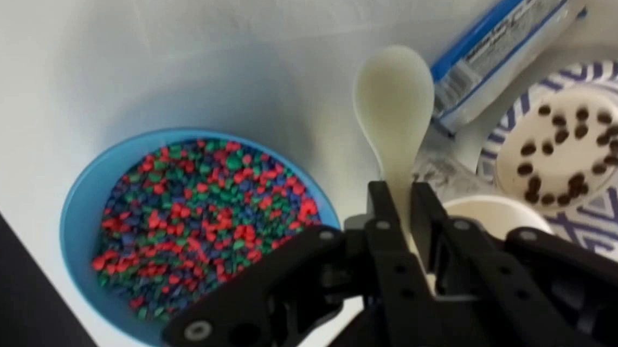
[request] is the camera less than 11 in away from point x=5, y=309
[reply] nope
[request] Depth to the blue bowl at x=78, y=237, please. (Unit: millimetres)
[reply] ~257 mm
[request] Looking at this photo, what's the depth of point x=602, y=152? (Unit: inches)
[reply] ~11.5 in
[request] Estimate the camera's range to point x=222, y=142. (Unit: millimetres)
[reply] ~258 mm
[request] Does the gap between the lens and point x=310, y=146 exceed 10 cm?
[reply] yep
